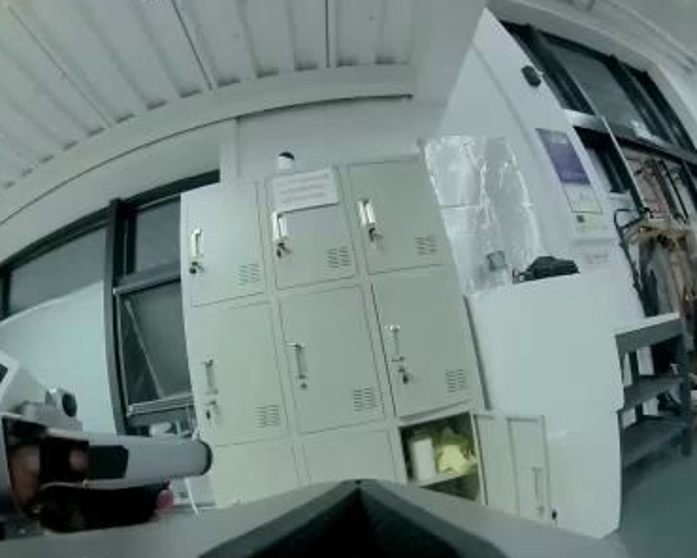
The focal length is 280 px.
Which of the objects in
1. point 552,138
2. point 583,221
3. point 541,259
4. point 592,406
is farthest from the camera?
point 552,138

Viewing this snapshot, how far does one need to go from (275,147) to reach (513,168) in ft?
4.27

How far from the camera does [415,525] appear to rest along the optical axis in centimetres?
6.1

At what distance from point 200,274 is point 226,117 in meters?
1.29

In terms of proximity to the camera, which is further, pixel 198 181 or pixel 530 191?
pixel 198 181

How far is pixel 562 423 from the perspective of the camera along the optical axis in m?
0.69

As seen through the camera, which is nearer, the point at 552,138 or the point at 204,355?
the point at 204,355

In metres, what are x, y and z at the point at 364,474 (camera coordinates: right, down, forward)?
(0.043, 0.576, 0.714)

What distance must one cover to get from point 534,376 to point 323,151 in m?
1.58

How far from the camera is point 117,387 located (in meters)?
1.39

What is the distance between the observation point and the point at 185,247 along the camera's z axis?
0.94m

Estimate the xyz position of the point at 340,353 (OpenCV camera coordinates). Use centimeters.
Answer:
(-2.7, 22.2, 83.3)

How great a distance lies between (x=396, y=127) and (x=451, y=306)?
4.439ft

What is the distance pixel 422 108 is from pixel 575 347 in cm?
172.0

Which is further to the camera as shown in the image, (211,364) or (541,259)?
(541,259)

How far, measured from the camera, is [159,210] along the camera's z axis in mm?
1955

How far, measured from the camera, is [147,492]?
13.5cm

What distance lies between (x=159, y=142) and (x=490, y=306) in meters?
2.10

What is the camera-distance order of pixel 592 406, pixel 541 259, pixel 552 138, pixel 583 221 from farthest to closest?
pixel 552 138 → pixel 583 221 → pixel 541 259 → pixel 592 406

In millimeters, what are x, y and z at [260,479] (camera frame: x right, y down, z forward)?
(-279, 593, 704)

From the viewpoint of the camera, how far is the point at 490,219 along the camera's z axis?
1018mm

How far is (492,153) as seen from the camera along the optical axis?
1.14m

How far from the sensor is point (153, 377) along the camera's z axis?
1.53 m
